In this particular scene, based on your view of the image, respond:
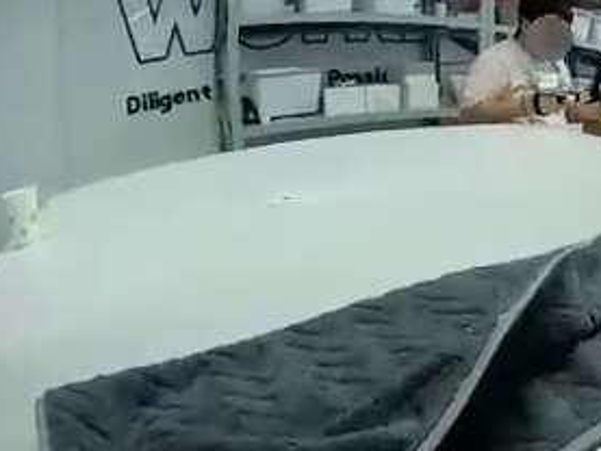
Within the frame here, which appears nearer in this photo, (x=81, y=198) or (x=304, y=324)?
(x=304, y=324)

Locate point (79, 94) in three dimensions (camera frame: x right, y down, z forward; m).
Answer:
(-1.374, -0.797, 2.445)

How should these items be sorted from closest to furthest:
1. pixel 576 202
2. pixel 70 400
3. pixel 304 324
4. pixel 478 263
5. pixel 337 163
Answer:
1. pixel 70 400
2. pixel 304 324
3. pixel 478 263
4. pixel 576 202
5. pixel 337 163

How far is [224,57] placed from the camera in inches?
104.90

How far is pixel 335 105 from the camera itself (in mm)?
2540

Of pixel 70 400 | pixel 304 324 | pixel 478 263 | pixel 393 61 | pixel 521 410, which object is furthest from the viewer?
pixel 393 61

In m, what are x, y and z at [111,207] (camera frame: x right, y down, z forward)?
(-0.354, -0.044, 0.799)

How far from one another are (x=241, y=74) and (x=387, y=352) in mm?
2739

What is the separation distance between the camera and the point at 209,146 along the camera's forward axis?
282.6cm

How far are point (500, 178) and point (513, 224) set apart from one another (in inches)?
9.38

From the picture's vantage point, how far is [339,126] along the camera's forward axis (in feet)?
9.590

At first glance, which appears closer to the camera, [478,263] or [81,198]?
[478,263]

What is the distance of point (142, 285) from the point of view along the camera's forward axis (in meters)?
0.429

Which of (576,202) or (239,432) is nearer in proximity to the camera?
(239,432)

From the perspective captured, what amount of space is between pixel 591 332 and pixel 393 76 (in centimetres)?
310.1

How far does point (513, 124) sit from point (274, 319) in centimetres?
141.2

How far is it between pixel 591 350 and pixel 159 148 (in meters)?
2.777

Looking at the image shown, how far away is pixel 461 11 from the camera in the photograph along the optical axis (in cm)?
303.0

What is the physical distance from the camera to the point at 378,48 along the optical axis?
300.6cm

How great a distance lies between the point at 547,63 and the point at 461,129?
0.621m

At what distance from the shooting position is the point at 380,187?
0.663m

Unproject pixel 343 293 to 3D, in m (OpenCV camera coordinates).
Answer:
(0.033, 0.053, 0.352)

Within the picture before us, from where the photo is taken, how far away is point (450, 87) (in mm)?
3174
